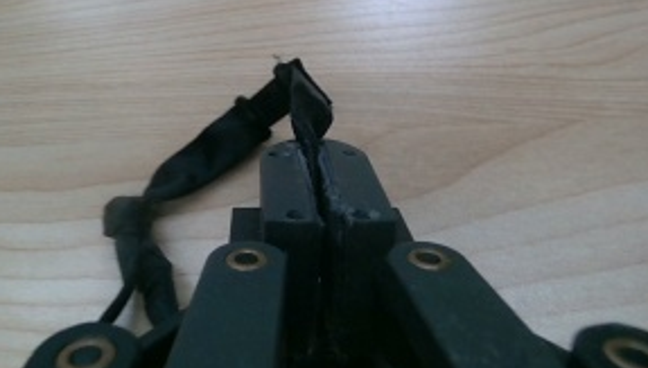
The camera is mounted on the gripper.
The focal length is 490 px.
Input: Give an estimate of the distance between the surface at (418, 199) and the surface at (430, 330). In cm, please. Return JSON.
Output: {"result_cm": 8.8}
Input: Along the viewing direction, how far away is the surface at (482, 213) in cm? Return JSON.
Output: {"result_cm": 14.3}
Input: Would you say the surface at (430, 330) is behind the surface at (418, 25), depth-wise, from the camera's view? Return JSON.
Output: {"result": false}
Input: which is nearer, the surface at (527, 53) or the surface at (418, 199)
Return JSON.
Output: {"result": "surface at (418, 199)"}
